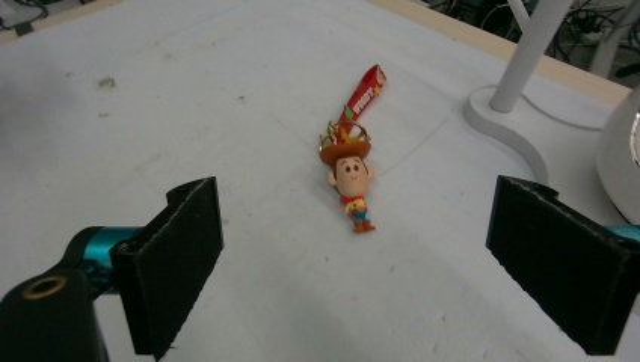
the depth at the red strap @ <364, 91> (inches)? Just the number.

12.3

Which is closer to the camera if you compare the upright post @ <529, 52> and the surface at <172, 151>?

upright post @ <529, 52>

Estimate how far from the lens the small cowboy figure keychain @ <350, 175> is. I need it in inches. Just the number.

9.5

